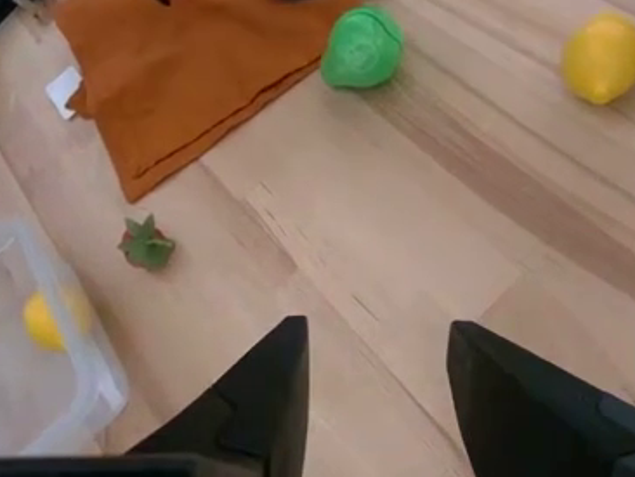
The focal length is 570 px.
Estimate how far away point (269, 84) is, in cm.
42.5
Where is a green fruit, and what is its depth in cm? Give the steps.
Location: (361, 59)
Endpoints: (361, 7), (361, 87)
Size in the image = 87 − 7 = 80 px
Real size ≈ 5.0 cm
Distance from the camera = focal length × real size / size in the image = 570 × 5.0 / 80 = 35.6 cm
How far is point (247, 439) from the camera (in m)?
0.062
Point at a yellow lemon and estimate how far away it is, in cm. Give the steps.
Location: (604, 54)
Endpoints: (576, 32), (630, 86)
Size in the image = √((630 − 576)² + (86 − 32)²) = 76 px
Real size ≈ 4.2 cm
Distance from the camera = focal length × real size / size in the image = 570 × 4.2 / 76 = 31.5 cm
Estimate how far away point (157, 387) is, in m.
0.383
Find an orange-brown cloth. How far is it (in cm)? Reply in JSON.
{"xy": [188, 63], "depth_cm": 46.4}
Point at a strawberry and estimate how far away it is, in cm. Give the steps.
Location: (144, 245)
Endpoints: (126, 220), (162, 266)
Size in the image = √((162 − 126)² + (266 − 220)²) = 58 px
Real size ≈ 4.1 cm
Distance from the camera = focal length × real size / size in the image = 570 × 4.1 / 58 = 40.3 cm
